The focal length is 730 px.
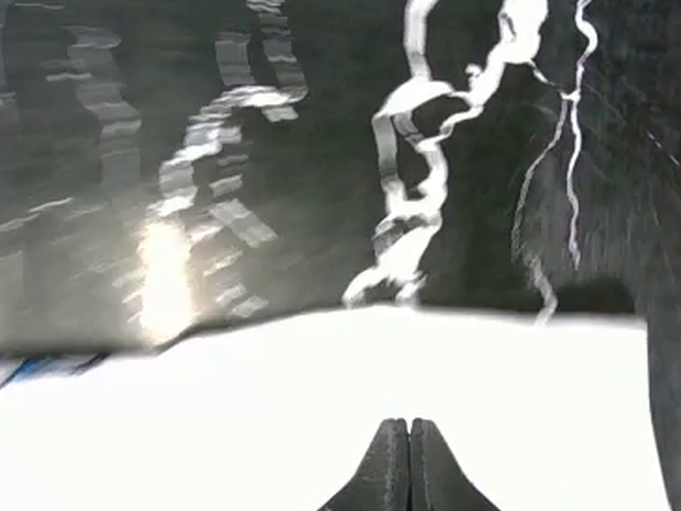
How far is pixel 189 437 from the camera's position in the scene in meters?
0.23

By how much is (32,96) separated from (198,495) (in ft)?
0.43

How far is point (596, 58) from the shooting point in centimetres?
20.3

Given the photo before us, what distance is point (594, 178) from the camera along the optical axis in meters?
0.21

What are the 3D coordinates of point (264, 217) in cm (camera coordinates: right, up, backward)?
(-2.2, 1.1, -22.3)

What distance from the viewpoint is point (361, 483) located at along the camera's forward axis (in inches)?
4.06

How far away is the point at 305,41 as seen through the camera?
0.21 m

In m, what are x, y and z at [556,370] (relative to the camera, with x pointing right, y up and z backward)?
(0.068, -0.036, -0.221)

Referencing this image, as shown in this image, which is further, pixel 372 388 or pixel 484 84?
pixel 372 388

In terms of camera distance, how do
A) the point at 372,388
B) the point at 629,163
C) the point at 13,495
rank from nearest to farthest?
the point at 629,163 → the point at 372,388 → the point at 13,495

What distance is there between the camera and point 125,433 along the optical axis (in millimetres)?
235

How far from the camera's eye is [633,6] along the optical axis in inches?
7.82

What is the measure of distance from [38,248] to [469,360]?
0.446ft

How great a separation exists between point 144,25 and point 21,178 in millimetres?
59

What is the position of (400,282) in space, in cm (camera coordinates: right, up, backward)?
(1.8, -0.8, -22.3)

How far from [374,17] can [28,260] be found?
0.13 m

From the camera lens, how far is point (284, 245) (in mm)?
224

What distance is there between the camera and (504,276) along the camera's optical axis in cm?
21.8

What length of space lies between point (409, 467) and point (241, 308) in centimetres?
12.7

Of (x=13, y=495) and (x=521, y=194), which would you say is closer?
(x=521, y=194)

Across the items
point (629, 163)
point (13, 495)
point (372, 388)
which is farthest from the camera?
point (13, 495)

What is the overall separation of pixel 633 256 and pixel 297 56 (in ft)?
0.37
